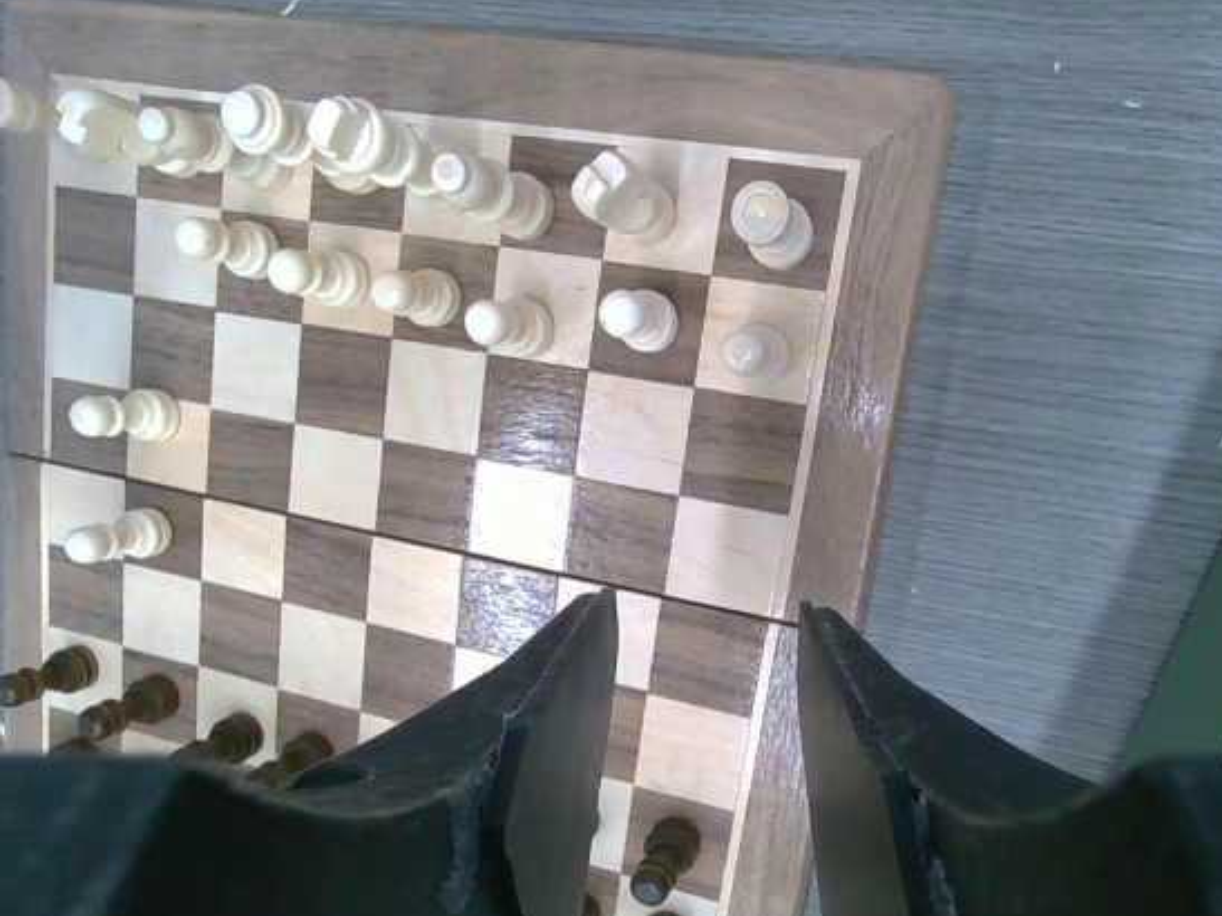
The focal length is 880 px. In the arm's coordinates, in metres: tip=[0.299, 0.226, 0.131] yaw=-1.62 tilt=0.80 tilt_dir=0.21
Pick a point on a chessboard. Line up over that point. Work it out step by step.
Chessboard: pixel (389, 497)
Spot straight below the gripper: (791, 551)
Gap right in the picture ≈ -0.120 m
Gap up in the picture ≈ 0.011 m
Picture right, in the arm's axes = (cos(yaw), sin(yaw)) = (cos(-1.62), sin(-1.62)) = (-0.049, -0.999)
Picture up, in the arm's axes = (-sin(yaw), cos(yaw)) = (0.999, -0.049)
Move = gap right × picture right + gap up × picture up = -0.120 × (-0.049, -0.999) + 0.011 × (0.999, -0.049) = (0.017, 0.119) m
Target = tip + move = (0.299, 0.226) + (0.017, 0.119) = (0.316, 0.345) m
Distance to move = √(0.017² + 0.119²) = 0.120 m
Lined up to begin with (within 0.02 m)? 0.120 ≥ 0.02, so no
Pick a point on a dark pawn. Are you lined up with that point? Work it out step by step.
Dark pawn: pixel (673, 845)
Spot straight below the gripper: (791, 551)
Gap right in the picture ≈ -0.031 m
Gap up in the picture ≈ -0.085 m
Picture right, in the arm's axes = (cos(yaw), sin(yaw)) = (cos(-1.62), sin(-1.62)) = (-0.049, -0.999)
Picture up, in the arm's axes = (-sin(yaw), cos(yaw)) = (0.999, -0.049)
Move = gap right × picture right + gap up × picture up = -0.031 × (-0.049, -0.999) + (-0.085) × (0.999, -0.049) = (-0.083, 0.035) m
Target = tip + move = (0.299, 0.226) + (-0.083, 0.035) = (0.216, 0.261) m
Distance to move = √((-0.083)² + 0.035²) = 0.090 m
Lined up (within 0.02 m)? 0.090 ≥ 0.02, so no
